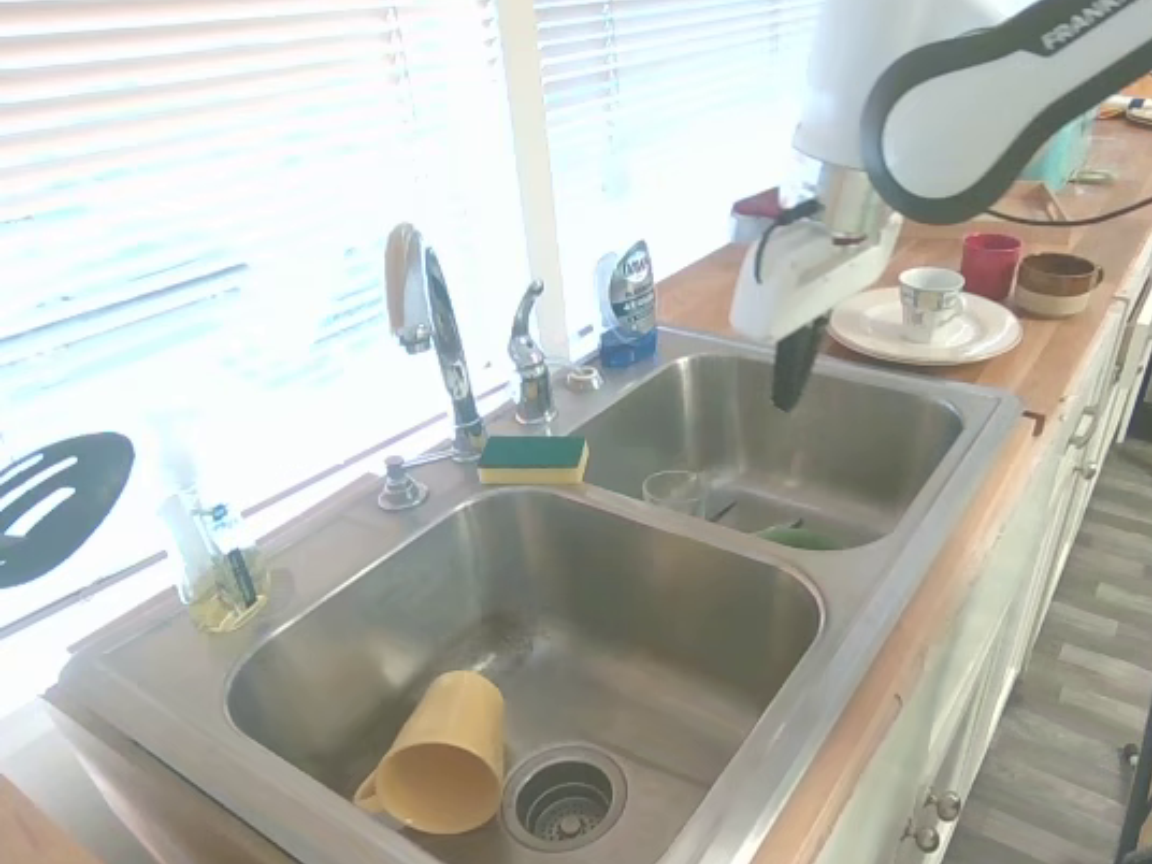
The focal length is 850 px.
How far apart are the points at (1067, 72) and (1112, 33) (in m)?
0.025
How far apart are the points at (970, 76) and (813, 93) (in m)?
0.151
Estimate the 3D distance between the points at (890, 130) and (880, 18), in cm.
10.7
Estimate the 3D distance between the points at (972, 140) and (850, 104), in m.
0.131
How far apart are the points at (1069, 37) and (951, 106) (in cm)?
6.4
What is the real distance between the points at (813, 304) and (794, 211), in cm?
8.3
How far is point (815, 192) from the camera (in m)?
0.616
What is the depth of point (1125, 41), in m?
0.437
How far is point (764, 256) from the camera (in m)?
0.599
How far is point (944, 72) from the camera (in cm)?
47.0
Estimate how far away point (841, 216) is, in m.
0.620
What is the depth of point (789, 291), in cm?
62.4
